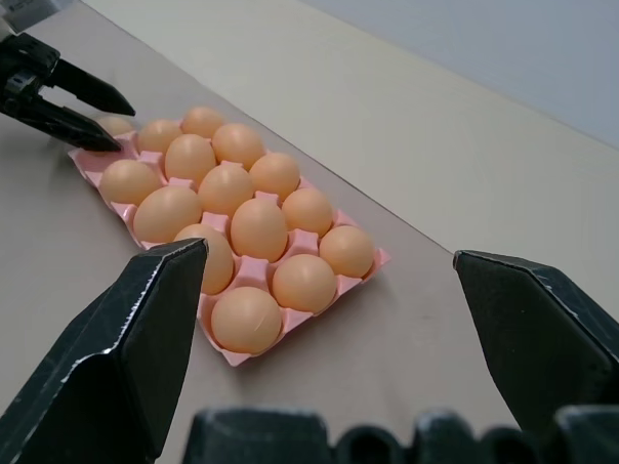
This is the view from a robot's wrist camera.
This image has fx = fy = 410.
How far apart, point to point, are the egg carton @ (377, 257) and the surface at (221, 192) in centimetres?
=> 12.0 centimetres
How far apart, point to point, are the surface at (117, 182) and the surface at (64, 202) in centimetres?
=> 7.0 centimetres
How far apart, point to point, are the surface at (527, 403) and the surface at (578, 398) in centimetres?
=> 1.3 centimetres
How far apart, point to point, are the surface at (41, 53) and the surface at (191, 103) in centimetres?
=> 16.4 centimetres
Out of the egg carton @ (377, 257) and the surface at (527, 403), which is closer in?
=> the surface at (527, 403)
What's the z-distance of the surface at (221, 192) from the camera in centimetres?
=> 28.9 centimetres
